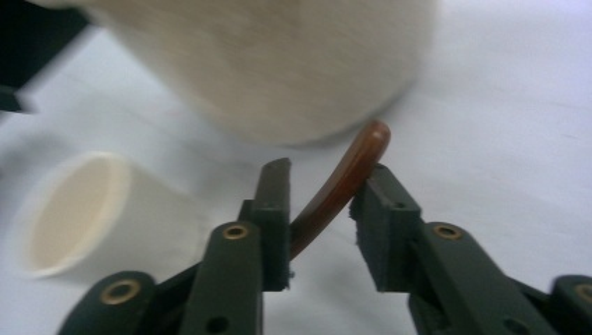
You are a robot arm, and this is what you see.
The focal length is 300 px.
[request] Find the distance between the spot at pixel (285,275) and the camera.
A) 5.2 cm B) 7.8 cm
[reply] B)
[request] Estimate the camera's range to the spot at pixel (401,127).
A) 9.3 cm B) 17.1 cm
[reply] B)
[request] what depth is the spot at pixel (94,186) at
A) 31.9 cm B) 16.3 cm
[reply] B)
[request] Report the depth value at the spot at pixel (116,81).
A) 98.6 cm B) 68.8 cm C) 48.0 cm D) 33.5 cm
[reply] D)
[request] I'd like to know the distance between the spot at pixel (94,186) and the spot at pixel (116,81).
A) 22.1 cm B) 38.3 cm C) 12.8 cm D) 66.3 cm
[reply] A)
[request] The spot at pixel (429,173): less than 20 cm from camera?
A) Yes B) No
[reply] A)
